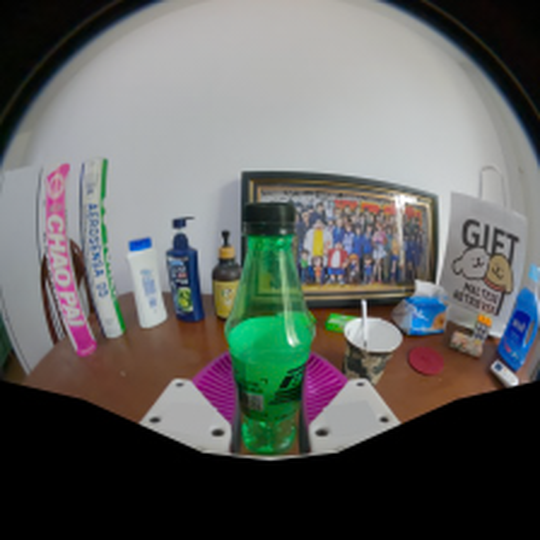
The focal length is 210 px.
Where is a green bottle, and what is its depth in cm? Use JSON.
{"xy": [268, 329], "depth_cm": 9.8}
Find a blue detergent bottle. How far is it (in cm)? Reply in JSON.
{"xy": [182, 261], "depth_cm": 42.8}
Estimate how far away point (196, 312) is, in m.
0.472
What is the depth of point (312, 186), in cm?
51.2
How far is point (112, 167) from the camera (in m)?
0.517
